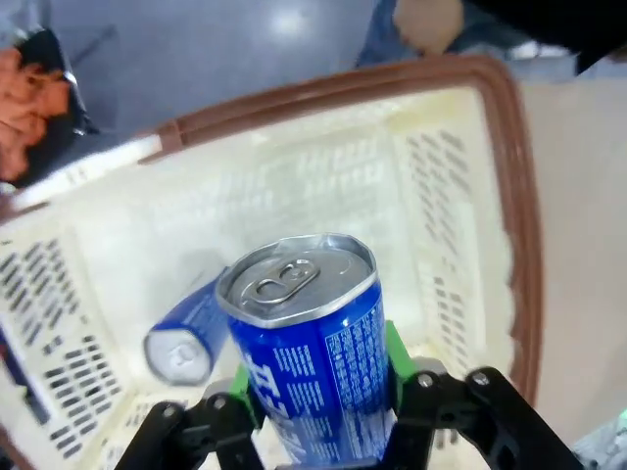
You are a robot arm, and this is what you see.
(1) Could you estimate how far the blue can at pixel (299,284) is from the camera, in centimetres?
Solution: 10cm
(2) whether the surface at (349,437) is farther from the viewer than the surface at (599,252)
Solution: no
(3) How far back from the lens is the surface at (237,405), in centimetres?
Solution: 10cm
